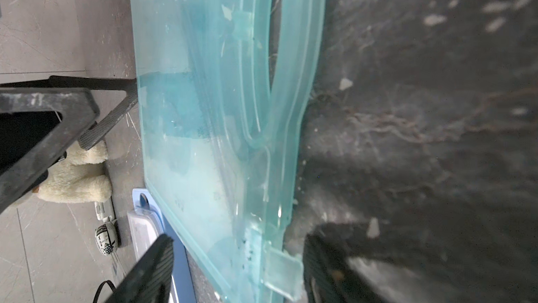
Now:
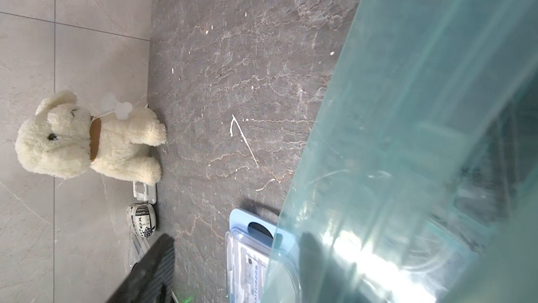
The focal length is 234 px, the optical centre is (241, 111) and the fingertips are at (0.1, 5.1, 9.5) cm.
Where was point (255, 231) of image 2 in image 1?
[143, 201]
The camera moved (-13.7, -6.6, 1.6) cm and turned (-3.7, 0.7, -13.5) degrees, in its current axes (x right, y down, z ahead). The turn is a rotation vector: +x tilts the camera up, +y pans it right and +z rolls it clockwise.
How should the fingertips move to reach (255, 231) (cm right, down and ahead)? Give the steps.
In image 1: (143, 201)
Lens distortion: small
Without the rotation = (143, 201) rotated by (3.7, -0.7, 13.5) degrees = (125, 160)
Shift in x = 125 - 255 = -130 px
Pixels from centre = 125 - 241 = -116 px
Depth = (focal length * move right - pixels from centre * move ahead) / shift = (234 * (-13.7) - (-116) * 1.6) / (-130) = (-3205.8 - (-185.6)) / (-130) = -3020.2 / (-130) = 23.2 cm
Right of the camera: about 1.5 cm
Down from the camera: about 11.2 cm
From the fingertips = (right, down, depth) - fingertips = (1.5, 11.2, 23.2) - (0.1, 5.1, 9.5) = (1.4, 6.1, 13.7) cm
Would closing now pinch that exact spot? no
